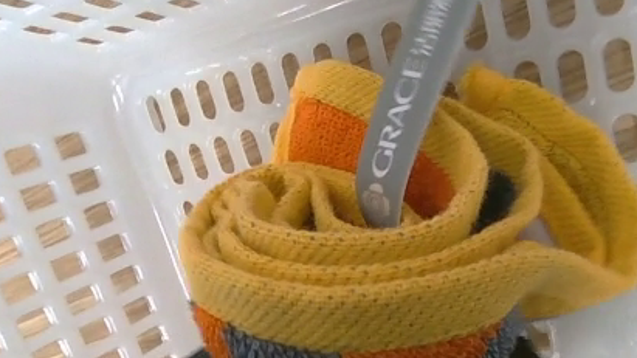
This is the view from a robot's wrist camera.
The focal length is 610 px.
Input: How far is the white perforated basket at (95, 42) from my fingertips? Give it in millimeters. A rough figure will do. Digits only.
Output: 103
Input: I'd like the distance from the camera to the towel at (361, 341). Give it in millimeters. A rough figure will do. Digits only.
Output: 82
